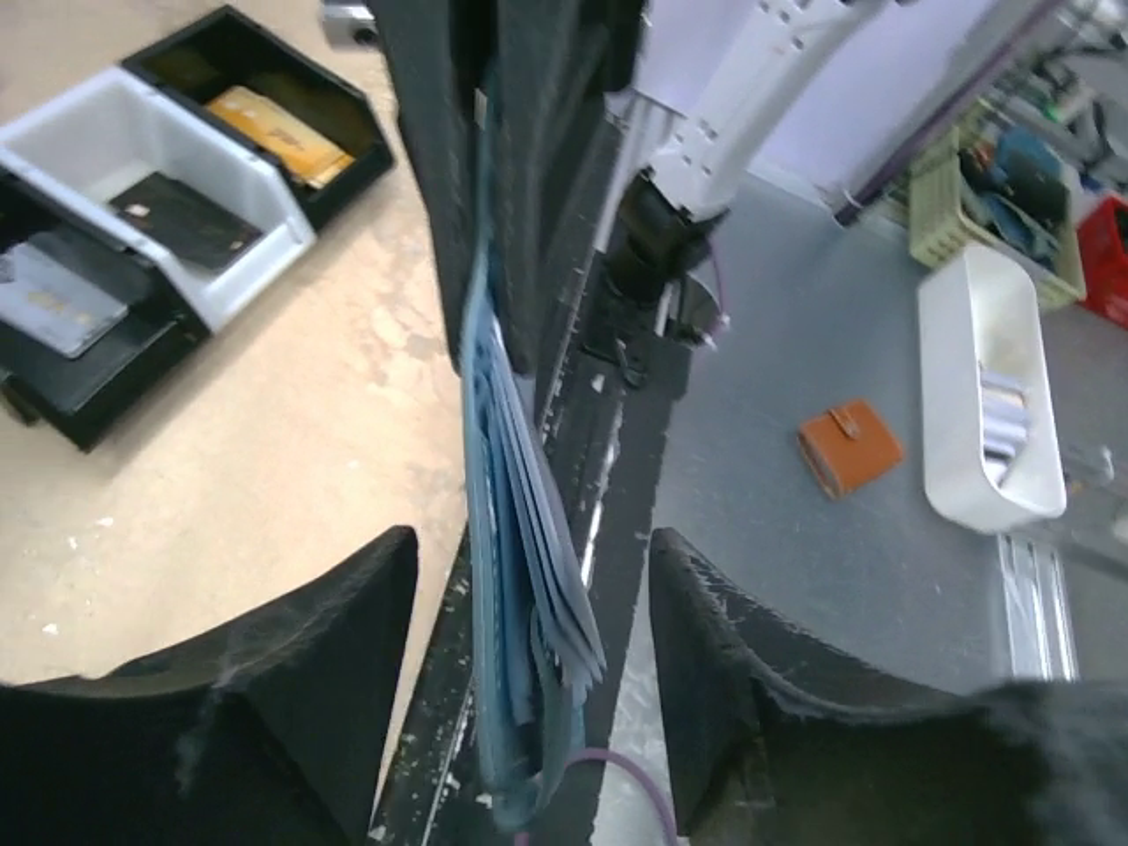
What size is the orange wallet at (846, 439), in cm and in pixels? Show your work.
Real span ~ 7.9 cm
Edge pixels: (830, 410), (868, 481)
Span in pixels = sqrt((868 - 830)**2 + (481 - 410)**2) = 81 px
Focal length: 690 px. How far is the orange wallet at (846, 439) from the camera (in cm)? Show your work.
Distance from the camera = focal length * real span / span in pixels = 690 * 7.9 / 81 = 67.3 cm
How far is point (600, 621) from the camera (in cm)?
53.5
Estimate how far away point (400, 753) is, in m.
0.458
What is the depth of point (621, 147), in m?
0.795
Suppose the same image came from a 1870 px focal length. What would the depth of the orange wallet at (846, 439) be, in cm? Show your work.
Distance from the camera = focal length * real span / span in pixels = 1870 * 7.9 / 81 = 182.4 cm
